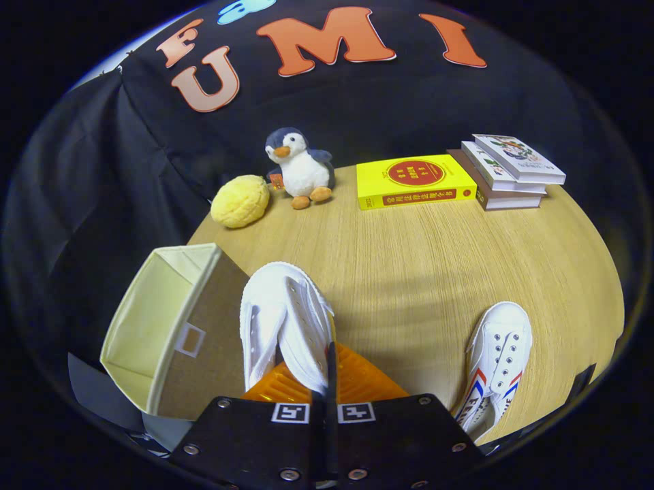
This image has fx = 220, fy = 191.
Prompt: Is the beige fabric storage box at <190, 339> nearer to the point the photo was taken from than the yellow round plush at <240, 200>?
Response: Yes

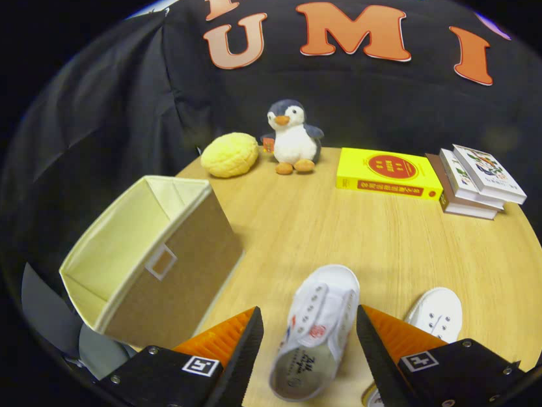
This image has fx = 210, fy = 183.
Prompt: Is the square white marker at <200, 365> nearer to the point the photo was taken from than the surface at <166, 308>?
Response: Yes

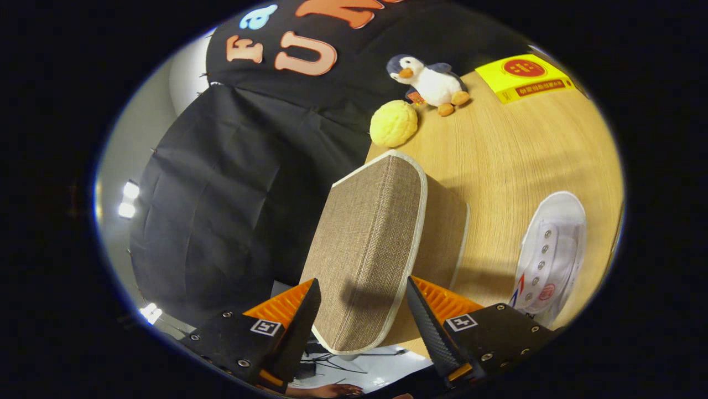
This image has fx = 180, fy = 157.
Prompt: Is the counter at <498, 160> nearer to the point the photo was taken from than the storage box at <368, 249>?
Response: No

